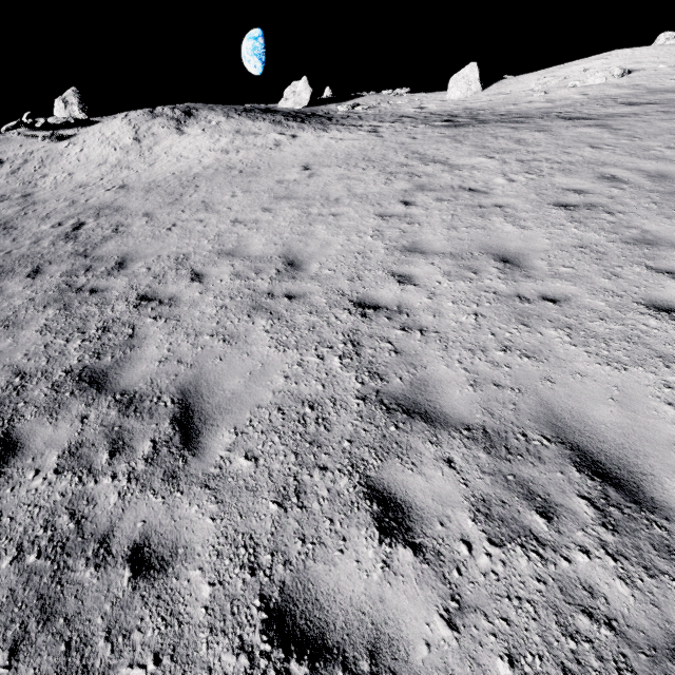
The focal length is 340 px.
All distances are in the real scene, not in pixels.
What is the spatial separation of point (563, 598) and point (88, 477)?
4.17 meters

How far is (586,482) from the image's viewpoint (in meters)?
2.92

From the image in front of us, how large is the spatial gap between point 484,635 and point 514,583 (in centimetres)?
41

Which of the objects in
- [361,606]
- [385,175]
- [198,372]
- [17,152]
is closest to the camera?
[361,606]

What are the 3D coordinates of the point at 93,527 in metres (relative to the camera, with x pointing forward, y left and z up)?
(2.94, 2.13, -1.66)

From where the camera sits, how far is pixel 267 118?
24.0 m

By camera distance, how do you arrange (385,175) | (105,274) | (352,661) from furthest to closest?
1. (385,175)
2. (105,274)
3. (352,661)

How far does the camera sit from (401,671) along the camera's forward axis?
2082 mm

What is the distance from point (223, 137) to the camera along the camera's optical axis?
20734 millimetres

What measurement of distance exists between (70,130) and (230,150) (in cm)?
1351

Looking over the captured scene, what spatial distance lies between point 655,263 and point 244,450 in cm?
690

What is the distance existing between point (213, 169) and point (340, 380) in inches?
600

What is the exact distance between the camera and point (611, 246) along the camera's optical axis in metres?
6.09

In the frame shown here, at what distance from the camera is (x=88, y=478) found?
3.34 metres

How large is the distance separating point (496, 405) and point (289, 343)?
2.76 metres

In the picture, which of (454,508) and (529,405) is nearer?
(454,508)

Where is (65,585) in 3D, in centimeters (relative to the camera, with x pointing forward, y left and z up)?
(259, 209, -191)

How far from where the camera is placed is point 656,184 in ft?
26.3

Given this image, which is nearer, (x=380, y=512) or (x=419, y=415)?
(x=380, y=512)

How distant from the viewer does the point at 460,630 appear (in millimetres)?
2213

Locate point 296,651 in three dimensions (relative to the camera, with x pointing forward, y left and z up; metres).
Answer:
(2.19, 0.26, -2.04)

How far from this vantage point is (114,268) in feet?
25.0

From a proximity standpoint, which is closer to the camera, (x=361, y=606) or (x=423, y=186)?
(x=361, y=606)
